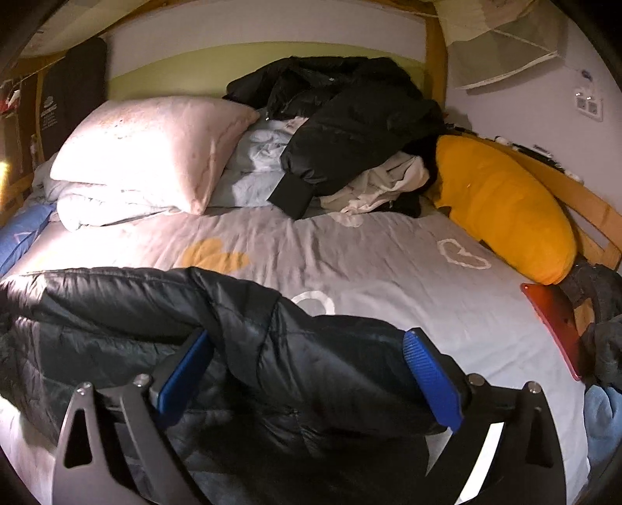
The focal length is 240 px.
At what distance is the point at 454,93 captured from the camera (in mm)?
728

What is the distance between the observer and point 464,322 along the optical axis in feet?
0.929

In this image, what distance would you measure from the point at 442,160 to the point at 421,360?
0.733 metres

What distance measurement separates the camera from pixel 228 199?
57.9 centimetres

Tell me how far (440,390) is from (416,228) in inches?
20.61

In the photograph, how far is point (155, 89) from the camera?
631mm

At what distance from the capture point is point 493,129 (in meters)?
0.587

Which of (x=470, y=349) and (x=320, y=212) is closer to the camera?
(x=470, y=349)

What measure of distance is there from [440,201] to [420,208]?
0.117 metres

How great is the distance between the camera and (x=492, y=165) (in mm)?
434

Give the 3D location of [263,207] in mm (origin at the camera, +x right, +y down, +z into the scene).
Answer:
(-116, -137, 586)

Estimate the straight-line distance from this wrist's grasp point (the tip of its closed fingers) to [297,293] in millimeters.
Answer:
217

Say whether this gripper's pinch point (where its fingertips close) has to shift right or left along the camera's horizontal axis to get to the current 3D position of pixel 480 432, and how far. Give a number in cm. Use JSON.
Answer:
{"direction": "right", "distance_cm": 4.6}

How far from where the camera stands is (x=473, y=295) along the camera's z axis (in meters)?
0.333

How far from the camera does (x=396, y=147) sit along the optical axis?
0.570 m

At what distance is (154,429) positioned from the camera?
0.043 m

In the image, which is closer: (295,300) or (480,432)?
(480,432)

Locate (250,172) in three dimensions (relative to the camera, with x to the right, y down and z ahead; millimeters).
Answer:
(-166, -253, 627)

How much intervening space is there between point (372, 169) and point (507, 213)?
350 mm

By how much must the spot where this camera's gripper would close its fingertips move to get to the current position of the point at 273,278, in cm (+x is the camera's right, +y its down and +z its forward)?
(-5.8, -1.0, 24.1)

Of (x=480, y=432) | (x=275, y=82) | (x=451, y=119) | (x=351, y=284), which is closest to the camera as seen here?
(x=480, y=432)

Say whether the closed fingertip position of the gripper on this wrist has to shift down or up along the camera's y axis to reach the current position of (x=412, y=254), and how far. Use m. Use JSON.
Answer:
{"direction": "up", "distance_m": 0.051}

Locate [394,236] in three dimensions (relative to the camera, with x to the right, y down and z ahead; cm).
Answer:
(18.4, -5.6, 49.5)

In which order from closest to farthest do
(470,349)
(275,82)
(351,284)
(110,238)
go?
(470,349) < (351,284) < (110,238) < (275,82)

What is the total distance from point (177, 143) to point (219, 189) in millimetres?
174

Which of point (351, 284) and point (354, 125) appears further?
point (354, 125)

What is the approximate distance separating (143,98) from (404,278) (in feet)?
3.746
